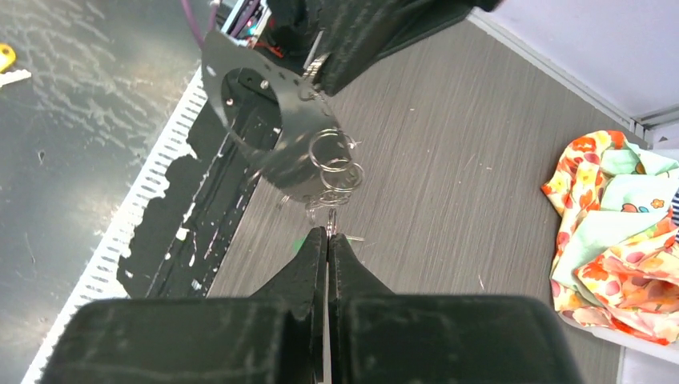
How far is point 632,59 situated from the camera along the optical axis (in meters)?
0.66

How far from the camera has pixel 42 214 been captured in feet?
1.20

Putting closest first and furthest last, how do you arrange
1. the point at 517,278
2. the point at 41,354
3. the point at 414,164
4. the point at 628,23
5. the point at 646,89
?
the point at 41,354, the point at 414,164, the point at 517,278, the point at 628,23, the point at 646,89

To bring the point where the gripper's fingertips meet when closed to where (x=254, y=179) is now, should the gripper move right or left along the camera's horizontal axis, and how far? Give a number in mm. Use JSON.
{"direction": "left", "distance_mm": 101}

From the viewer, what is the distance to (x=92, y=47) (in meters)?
0.40

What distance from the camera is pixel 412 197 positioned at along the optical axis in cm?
52.2

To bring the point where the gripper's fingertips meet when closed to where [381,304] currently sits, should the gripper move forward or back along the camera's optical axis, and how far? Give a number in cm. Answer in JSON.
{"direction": "back", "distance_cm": 11.6}

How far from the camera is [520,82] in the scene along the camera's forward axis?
63.2cm

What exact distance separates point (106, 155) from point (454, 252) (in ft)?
1.59

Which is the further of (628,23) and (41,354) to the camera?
(628,23)

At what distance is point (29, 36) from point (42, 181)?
166 mm

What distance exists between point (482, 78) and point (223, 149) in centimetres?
45.6

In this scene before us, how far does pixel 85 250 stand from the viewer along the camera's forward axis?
374 millimetres

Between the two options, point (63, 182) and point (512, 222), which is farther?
point (512, 222)

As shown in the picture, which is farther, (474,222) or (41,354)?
(474,222)

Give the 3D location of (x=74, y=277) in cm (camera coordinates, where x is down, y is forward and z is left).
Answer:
(8.7, 36.7, 28.0)

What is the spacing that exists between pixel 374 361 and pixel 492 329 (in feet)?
0.04

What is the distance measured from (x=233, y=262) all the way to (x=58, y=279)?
17.9 cm

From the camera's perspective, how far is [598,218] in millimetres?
572

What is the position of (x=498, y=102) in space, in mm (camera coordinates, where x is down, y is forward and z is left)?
(-167, 608, -288)

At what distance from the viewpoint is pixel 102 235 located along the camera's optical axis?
0.38m

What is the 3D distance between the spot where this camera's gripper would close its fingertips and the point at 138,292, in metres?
0.33

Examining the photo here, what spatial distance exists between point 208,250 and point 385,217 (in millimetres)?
244

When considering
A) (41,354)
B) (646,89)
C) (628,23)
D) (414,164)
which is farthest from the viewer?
(646,89)

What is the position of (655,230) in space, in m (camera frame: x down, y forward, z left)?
(0.054, 0.552, -0.516)

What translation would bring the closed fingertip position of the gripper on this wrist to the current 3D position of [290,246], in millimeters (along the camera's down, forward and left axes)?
(48, 301, 55)

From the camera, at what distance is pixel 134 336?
0.104ft
